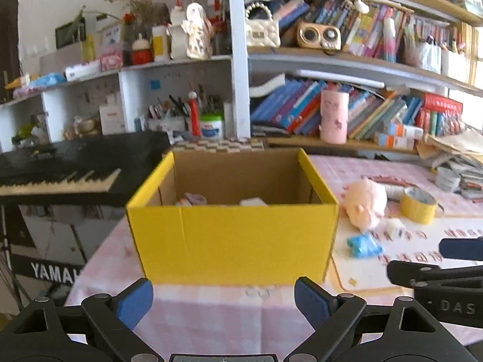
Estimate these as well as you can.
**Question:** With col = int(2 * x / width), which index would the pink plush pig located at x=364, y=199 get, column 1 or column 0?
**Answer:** column 1

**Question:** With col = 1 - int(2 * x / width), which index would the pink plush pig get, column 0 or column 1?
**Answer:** column 0

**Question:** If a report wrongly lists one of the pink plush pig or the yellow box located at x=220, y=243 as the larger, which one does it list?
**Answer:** the pink plush pig

